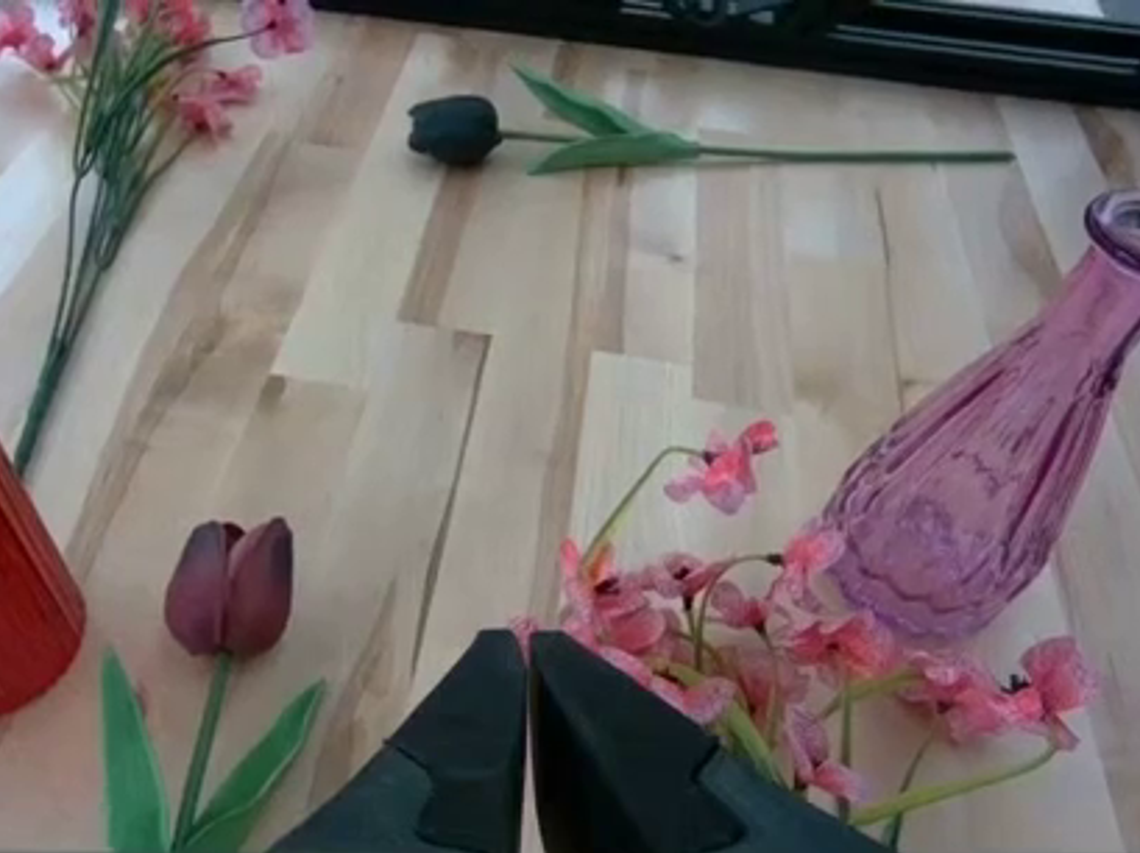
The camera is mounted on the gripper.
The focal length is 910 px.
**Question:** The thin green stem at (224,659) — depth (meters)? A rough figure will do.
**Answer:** 0.29 m.

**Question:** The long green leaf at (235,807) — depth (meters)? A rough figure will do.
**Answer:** 0.26 m.

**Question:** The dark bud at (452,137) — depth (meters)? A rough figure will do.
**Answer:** 0.46 m.

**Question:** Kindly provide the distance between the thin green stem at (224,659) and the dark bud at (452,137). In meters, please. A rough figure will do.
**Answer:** 0.30 m.

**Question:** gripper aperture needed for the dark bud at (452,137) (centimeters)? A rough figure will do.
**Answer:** 4 cm.

